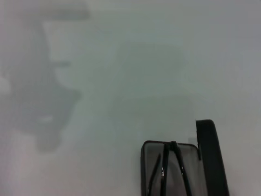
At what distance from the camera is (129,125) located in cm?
27.7

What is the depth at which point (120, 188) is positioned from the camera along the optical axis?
0.815 feet

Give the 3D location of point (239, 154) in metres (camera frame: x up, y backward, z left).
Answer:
(-0.065, -0.288, -0.123)

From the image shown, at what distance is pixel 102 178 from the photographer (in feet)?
0.814

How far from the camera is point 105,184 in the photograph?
0.246m

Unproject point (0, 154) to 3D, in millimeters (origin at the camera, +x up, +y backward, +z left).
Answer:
(-54, -244, 130)

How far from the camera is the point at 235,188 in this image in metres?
0.273

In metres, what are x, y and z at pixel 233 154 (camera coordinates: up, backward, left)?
(-0.064, -0.287, -0.115)

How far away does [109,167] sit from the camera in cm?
25.4

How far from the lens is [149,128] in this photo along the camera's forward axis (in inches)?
10.99

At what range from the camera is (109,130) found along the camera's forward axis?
0.270 meters

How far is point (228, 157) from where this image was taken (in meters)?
0.285
